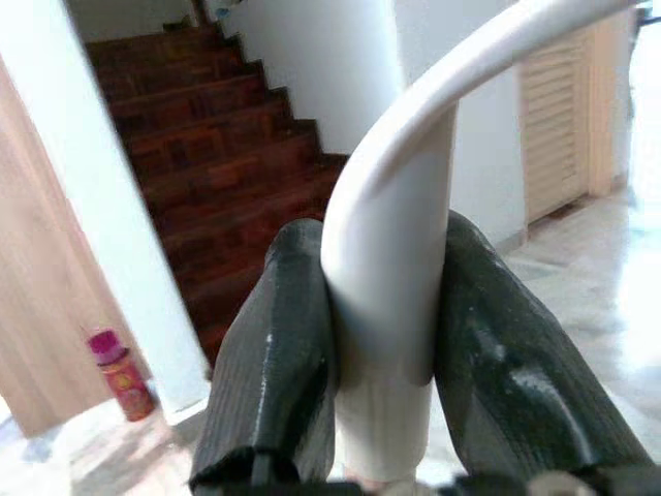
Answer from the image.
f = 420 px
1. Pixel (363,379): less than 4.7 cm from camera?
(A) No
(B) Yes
A
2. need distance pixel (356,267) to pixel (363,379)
2.4 cm.
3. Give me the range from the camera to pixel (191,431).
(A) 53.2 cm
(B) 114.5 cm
B
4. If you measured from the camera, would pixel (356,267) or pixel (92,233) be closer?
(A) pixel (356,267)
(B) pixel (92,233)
A
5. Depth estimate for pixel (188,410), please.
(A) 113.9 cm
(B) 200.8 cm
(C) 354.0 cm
A
